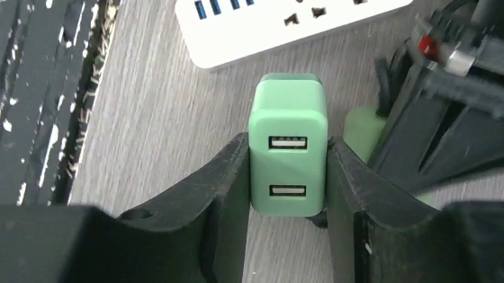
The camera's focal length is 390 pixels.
Q1. If you rescaled a life-size picture of the plug to the real size of the white power strip, would it get bigger? Format: JSON
A1. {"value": "yes"}

Q2. Which of the white power strip or the plug sits with a smaller gap to the image's upper border? Format: JSON
A2. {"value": "the white power strip"}

Q3. Would a sleeve tailored to the white power strip be too loose on the plug? Format: JSON
A3. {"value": "yes"}

